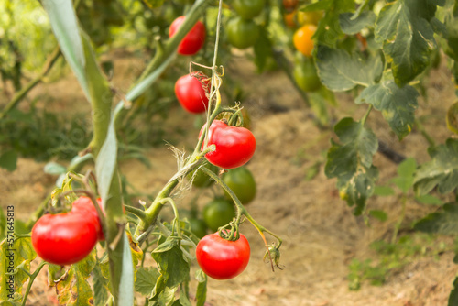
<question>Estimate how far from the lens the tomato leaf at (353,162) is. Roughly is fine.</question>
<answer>roughly 1056 millimetres</answer>
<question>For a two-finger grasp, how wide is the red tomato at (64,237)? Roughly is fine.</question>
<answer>roughly 67 millimetres</answer>
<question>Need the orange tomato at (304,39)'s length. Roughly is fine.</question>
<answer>roughly 49 millimetres</answer>
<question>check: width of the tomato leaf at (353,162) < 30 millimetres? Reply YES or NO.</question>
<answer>NO</answer>
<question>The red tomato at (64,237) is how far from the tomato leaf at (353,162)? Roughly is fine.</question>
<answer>roughly 460 millimetres</answer>
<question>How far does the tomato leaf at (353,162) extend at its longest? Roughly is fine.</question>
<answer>roughly 137 millimetres</answer>
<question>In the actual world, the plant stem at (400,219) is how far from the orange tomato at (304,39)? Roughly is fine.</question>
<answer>roughly 381 millimetres</answer>
